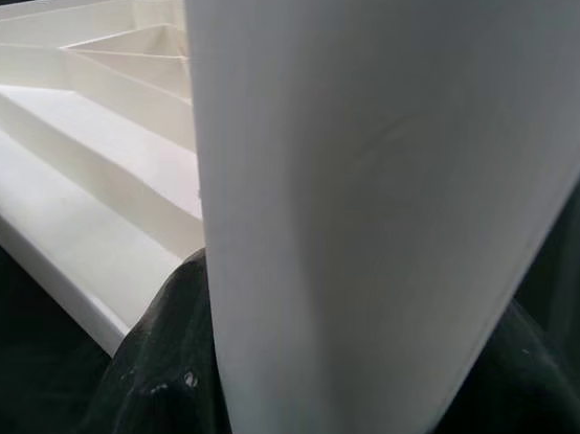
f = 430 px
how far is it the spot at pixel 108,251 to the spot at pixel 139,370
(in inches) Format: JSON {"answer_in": 4.5}
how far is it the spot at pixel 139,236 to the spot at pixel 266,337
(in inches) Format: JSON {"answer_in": 5.0}
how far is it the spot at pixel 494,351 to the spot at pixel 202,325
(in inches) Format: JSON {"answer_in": 1.6}
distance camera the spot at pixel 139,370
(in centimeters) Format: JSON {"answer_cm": 5.6}
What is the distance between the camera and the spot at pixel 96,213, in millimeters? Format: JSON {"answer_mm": 177}
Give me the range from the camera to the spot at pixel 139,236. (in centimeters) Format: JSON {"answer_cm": 16.9}
